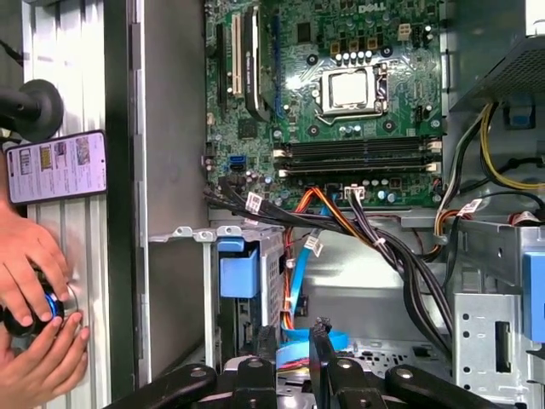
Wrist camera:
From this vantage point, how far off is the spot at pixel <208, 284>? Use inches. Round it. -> About 9 inches.
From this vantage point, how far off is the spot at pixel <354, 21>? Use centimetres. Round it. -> About 34 centimetres.
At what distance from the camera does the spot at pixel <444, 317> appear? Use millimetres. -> About 237 millimetres.
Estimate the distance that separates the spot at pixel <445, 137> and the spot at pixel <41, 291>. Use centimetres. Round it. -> About 49 centimetres.
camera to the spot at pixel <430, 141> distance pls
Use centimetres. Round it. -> About 32 centimetres.
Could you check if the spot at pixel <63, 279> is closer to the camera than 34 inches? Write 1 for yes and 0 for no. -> 1
